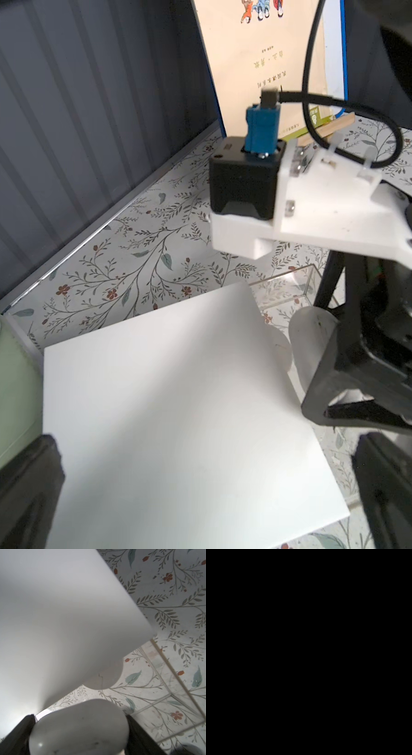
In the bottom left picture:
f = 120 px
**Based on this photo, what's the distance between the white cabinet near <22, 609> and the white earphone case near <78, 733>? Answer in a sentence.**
The actual distance between the white cabinet near <22, 609> and the white earphone case near <78, 733> is close to 97 millimetres.

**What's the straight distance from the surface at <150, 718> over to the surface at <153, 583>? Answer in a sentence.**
The distance from the surface at <150, 718> to the surface at <153, 583> is 218 millimetres.

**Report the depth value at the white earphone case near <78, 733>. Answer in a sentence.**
The distance from the camera to the white earphone case near <78, 733> is 73 millimetres.

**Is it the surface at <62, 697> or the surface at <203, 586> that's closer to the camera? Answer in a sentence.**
Looking at the surface at <62, 697> and the surface at <203, 586>, what sits nearer the lens is the surface at <62, 697>.

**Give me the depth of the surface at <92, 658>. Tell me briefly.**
The surface at <92, 658> sits 92 millimetres from the camera.

